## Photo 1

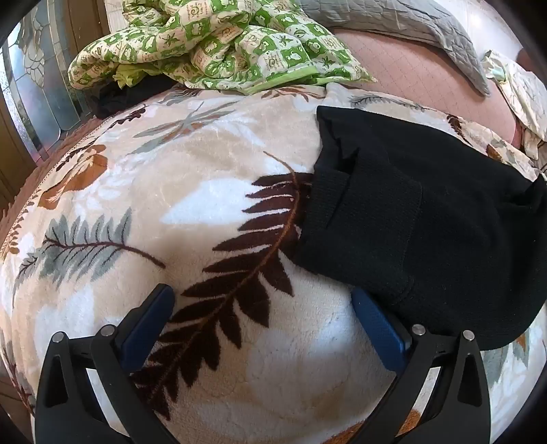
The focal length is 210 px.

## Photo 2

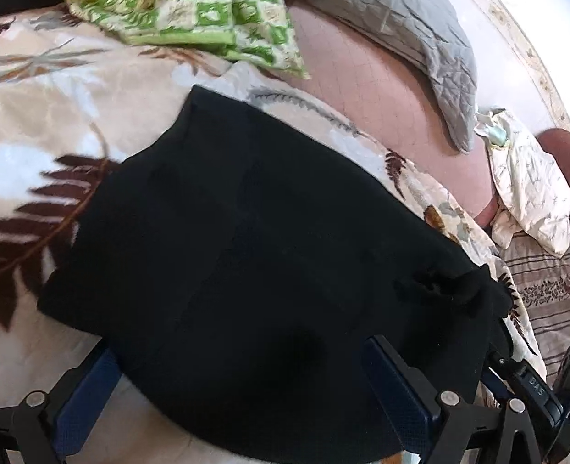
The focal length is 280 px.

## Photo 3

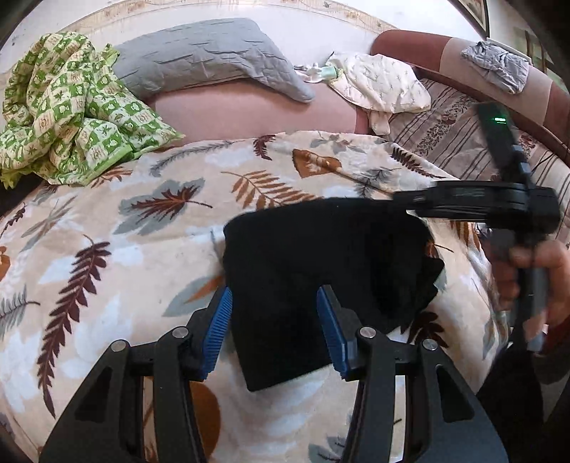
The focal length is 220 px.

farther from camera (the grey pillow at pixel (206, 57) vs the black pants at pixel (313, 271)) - The grey pillow
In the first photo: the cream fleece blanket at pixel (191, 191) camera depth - 13.5 centimetres
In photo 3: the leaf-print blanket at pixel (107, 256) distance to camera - 21.3 centimetres
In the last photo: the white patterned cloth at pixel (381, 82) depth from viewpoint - 54.0 centimetres
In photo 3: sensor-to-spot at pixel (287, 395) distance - 13.4 centimetres
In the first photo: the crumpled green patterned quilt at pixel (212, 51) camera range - 27.7 centimetres
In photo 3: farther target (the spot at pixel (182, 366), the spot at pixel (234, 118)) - The spot at pixel (234, 118)
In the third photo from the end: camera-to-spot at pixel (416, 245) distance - 9.7 centimetres
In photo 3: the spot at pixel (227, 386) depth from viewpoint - 13.5 centimetres
